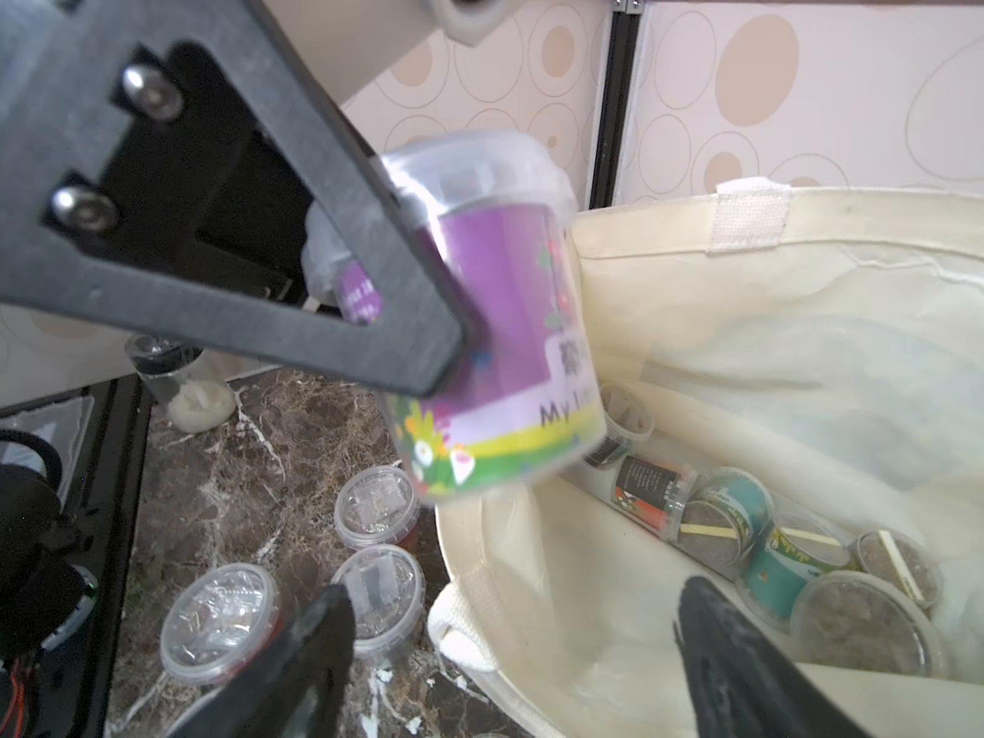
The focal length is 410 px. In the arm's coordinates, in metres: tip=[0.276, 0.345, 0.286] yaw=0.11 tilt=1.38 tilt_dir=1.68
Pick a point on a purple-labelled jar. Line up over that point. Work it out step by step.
Purple-labelled jar: at (503, 305)
Where the gripper would land: below the picture
Gap right in the picture: about -0.005 m
Gap up in the picture: about 0.023 m
Picture right, in the arm's axes = (cos(yaw), sin(yaw)) = (cos(0.11), sin(0.11)) = (0.994, 0.110)
Picture up, in the arm's axes = (-sin(yaw), cos(yaw)) = (-0.110, 0.994)
Move = gap right * picture right + gap up * picture up = -0.005 * (0.994, 0.110) + 0.023 * (-0.110, 0.994) = (-0.008, 0.022) m
Goal = tip + move = (0.276, 0.345) + (-0.008, 0.022) = (0.268, 0.367) m
Length of the move = sqrt((-0.008)^2 + 0.022^2) = 0.023 m
Lined up before moving (within 0.02 m)? 0.023 >= 0.02, so no
